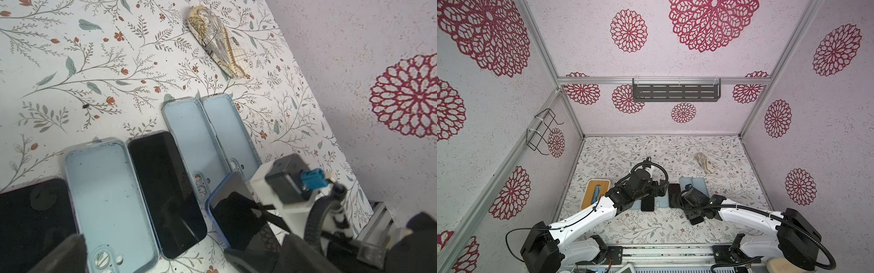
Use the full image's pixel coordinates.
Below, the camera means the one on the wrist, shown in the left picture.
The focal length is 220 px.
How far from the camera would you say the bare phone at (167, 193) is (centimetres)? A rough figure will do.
28 cm or so.

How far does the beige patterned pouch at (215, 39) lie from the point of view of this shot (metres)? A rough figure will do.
Its depth is about 0.40 m.

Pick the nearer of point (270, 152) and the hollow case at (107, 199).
That would be the hollow case at (107, 199).

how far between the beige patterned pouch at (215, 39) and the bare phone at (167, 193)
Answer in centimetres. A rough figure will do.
Estimated: 28 cm.

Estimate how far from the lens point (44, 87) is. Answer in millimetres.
Roughly 232 mm from the viewpoint.

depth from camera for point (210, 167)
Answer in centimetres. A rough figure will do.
The depth is 34 cm.

